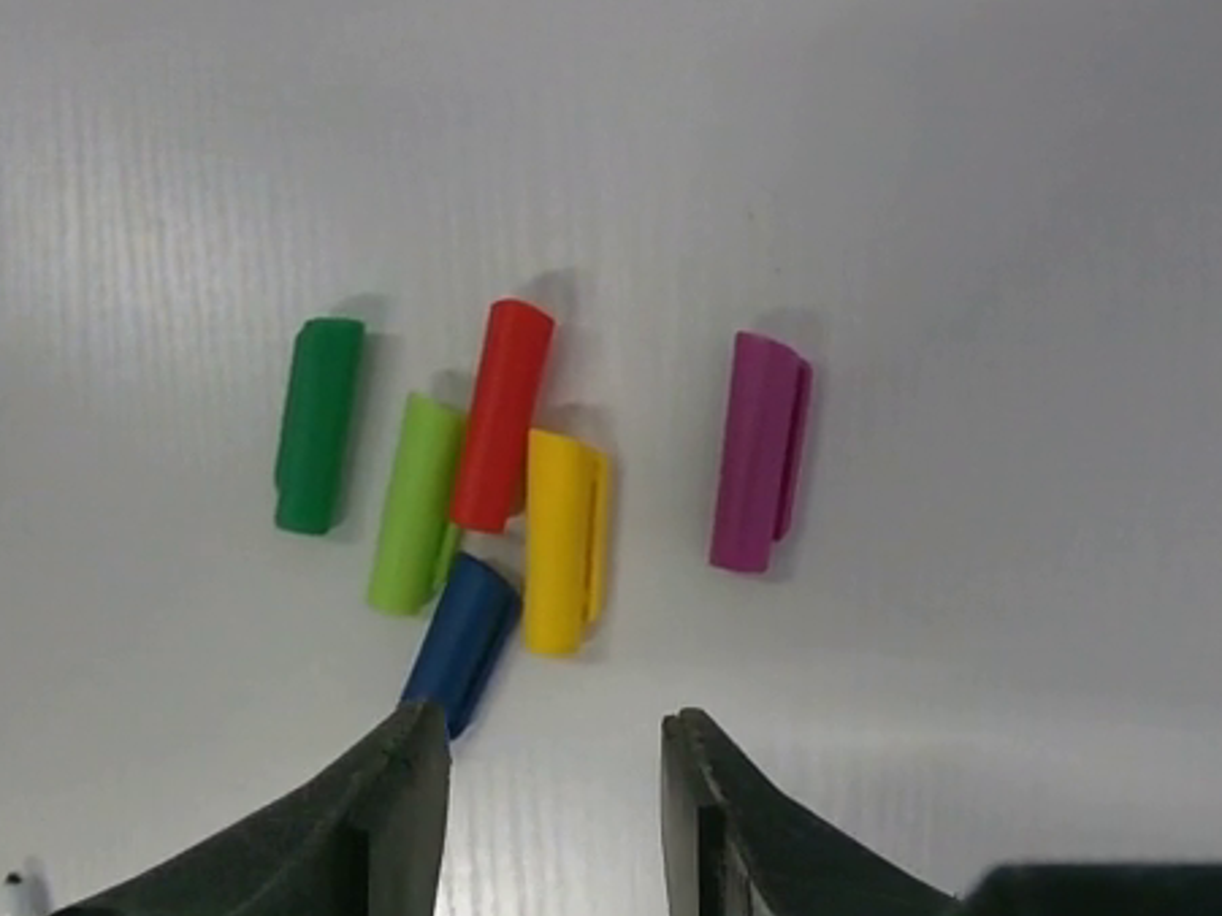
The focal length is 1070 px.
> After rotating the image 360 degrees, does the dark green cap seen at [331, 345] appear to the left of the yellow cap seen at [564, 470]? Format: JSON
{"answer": "yes"}
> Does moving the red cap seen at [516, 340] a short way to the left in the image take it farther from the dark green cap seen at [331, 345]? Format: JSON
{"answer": "no"}
